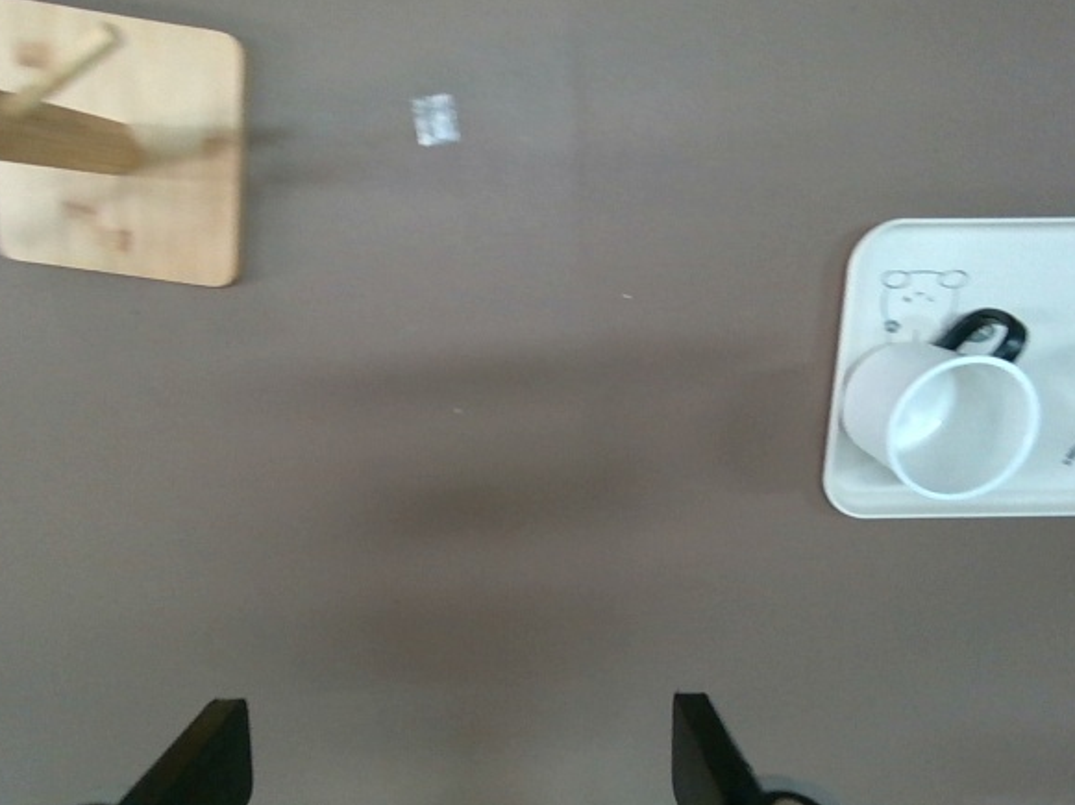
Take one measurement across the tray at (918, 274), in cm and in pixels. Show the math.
Actual span ≈ 22.5 cm
Opposite edges: (960, 219), (960, 517)
Apparent span = 517 - 219 = 298 px
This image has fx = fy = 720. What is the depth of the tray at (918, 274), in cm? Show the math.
Depth = focal length * actual span / apparent span = 720 * 22.5 / 298 = 54.4 cm
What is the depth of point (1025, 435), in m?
0.452
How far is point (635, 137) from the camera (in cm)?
47.4
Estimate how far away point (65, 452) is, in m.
0.534
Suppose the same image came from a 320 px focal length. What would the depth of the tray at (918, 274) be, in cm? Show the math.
Depth = focal length * actual span / apparent span = 320 * 22.5 / 298 = 24.2 cm
